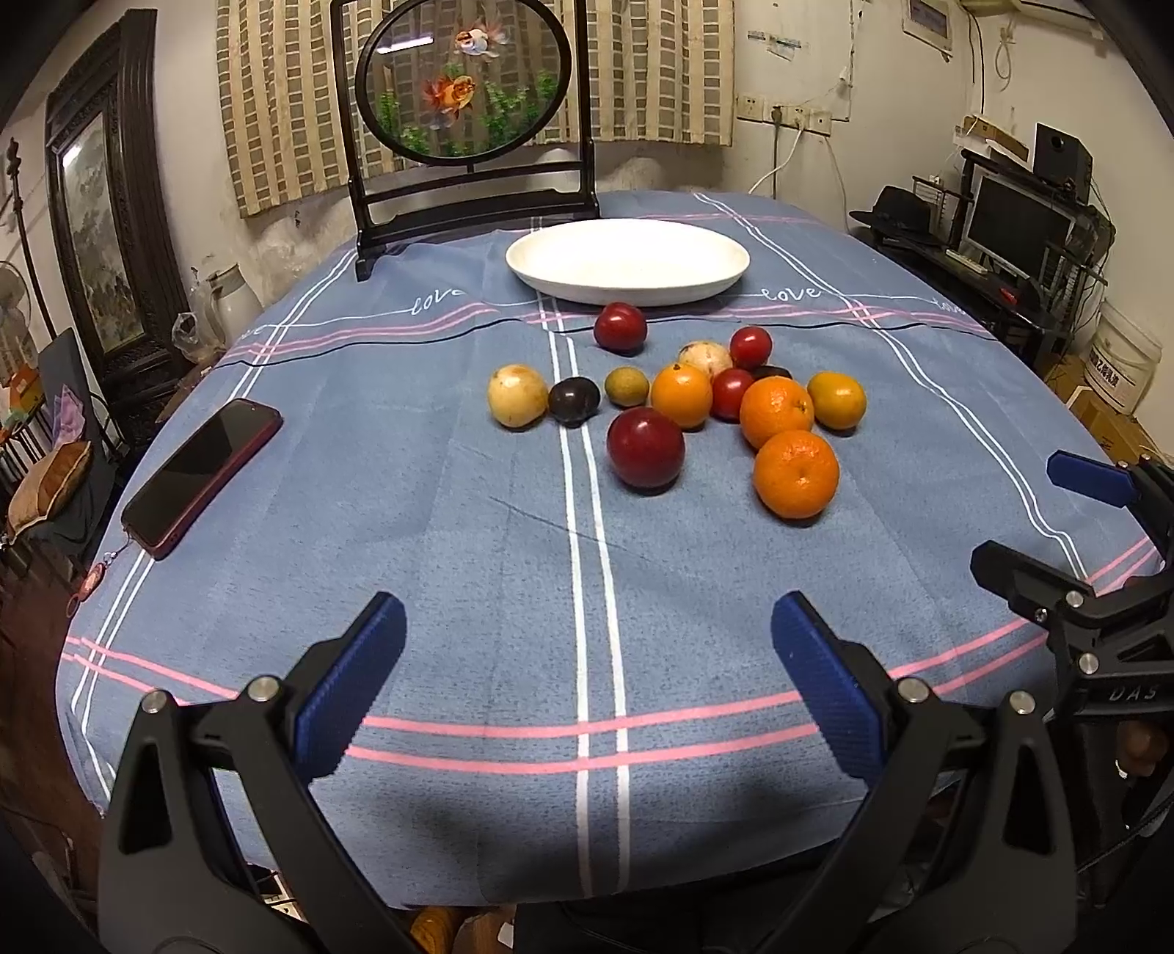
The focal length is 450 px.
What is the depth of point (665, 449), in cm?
21.6
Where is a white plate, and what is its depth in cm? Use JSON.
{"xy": [646, 263], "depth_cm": 46.7}
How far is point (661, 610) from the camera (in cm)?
17.6
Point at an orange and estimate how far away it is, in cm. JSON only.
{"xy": [797, 468], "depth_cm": 19.8}
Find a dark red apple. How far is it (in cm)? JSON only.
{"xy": [646, 445], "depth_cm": 21.6}
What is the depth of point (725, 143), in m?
0.932
